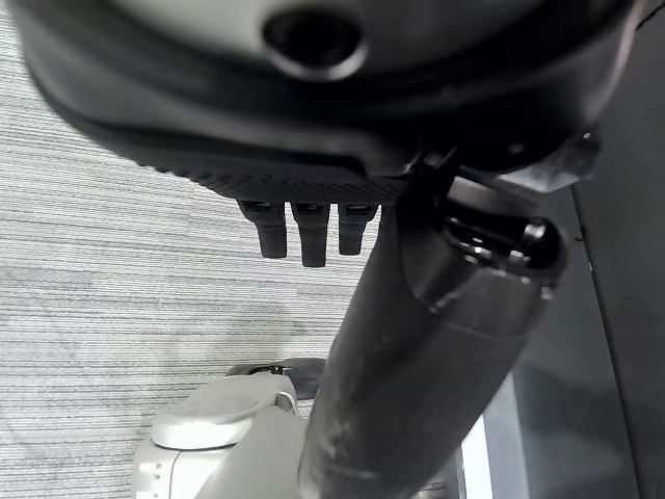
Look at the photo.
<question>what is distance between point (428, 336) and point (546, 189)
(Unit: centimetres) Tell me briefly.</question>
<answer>3.9 centimetres or so.</answer>
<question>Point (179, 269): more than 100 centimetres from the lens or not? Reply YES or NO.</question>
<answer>NO</answer>
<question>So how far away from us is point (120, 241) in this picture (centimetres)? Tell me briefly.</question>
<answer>Close to 55.0 centimetres.</answer>
